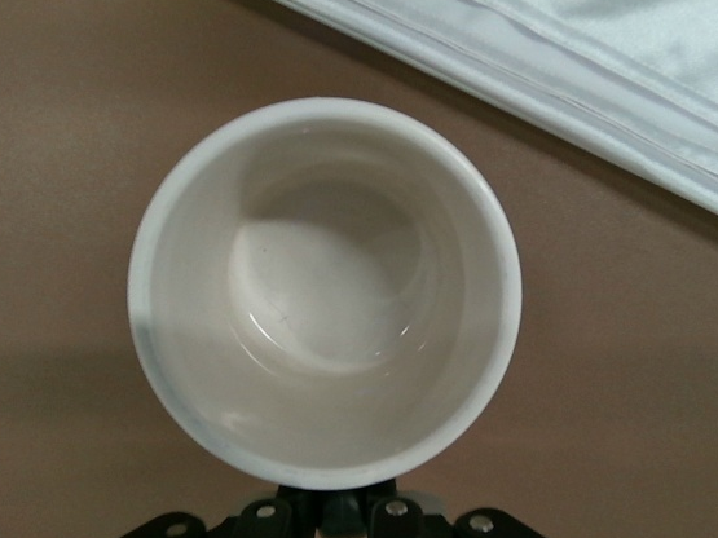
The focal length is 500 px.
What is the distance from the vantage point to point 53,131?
0.23 metres

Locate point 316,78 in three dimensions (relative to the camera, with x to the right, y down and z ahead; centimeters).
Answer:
(-1.8, -8.4, 22.2)

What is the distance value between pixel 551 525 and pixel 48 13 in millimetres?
321

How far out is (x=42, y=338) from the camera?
230mm

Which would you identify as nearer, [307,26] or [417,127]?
[417,127]

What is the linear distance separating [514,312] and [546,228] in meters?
0.10

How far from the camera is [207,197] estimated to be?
14.9cm

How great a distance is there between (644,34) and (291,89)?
153 millimetres

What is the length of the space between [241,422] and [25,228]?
0.527ft

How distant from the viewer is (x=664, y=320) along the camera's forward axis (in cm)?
21.0

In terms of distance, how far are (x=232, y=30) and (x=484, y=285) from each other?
165mm

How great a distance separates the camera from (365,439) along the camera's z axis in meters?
0.15

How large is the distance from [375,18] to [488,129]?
6.8 cm

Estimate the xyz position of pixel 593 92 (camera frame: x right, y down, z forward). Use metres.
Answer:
(0.100, -0.075, 0.210)

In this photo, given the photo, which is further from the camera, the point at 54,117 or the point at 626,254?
the point at 54,117

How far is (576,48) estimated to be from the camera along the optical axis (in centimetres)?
21.2

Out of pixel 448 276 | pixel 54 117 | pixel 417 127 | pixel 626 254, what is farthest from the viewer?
pixel 54 117

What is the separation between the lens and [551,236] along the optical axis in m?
0.21

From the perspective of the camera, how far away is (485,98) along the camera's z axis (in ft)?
0.70

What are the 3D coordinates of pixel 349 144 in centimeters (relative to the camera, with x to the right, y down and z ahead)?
(-0.3, -3.8, 15.3)

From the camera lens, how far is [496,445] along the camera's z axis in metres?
0.22

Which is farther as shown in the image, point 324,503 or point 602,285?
point 602,285

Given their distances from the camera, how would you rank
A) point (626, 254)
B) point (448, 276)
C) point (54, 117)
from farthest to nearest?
point (54, 117) > point (626, 254) > point (448, 276)
